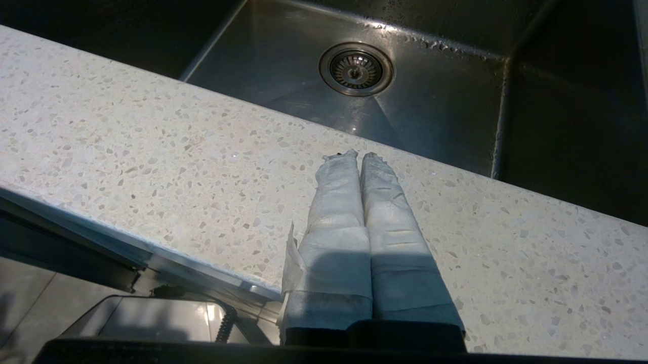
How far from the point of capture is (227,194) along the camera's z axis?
0.572 ft

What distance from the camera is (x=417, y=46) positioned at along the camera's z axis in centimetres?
55.3

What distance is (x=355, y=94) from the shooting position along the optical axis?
50.3 centimetres

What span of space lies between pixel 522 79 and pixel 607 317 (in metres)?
0.435

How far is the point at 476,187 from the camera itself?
6.96 inches

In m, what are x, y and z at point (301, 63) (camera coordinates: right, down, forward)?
(-0.037, -0.192, 0.529)

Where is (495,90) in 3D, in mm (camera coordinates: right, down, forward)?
(266, -144, 510)

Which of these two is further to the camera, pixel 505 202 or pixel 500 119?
pixel 500 119

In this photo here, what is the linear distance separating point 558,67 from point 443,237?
1.188ft

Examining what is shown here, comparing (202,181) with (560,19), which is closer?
(202,181)

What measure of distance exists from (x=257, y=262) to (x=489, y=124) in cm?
43.8

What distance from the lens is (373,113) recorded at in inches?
19.11

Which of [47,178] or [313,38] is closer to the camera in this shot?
[47,178]

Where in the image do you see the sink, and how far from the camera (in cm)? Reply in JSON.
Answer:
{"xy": [430, 100], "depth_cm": 49.8}

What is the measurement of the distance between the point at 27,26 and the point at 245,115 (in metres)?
0.260

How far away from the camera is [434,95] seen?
0.504m

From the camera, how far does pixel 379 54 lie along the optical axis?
54.2 cm

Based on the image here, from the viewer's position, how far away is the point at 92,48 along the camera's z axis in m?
0.355
